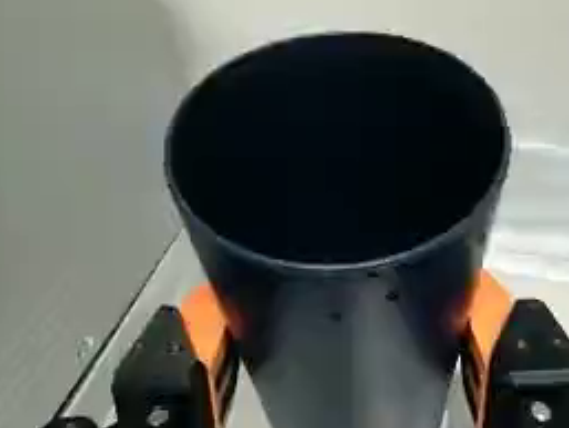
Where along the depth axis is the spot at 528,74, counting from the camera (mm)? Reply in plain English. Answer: Seen from the camera, the spot at 528,74 lies at a depth of 382 millimeters.
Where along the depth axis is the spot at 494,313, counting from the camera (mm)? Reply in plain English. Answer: Seen from the camera, the spot at 494,313 lies at a depth of 144 millimeters.
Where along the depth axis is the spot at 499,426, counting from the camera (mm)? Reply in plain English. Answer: Seen from the camera, the spot at 499,426 lies at a depth of 128 millimeters.
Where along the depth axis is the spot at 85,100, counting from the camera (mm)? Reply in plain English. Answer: Seen from the camera, the spot at 85,100 lies at a depth of 331 millimeters.
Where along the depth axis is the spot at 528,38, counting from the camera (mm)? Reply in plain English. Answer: Seen from the camera, the spot at 528,38 lies at a depth of 365 millimeters.
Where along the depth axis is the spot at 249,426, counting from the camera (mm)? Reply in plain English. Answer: Seen from the camera, the spot at 249,426 lies at a depth of 390 millimeters.
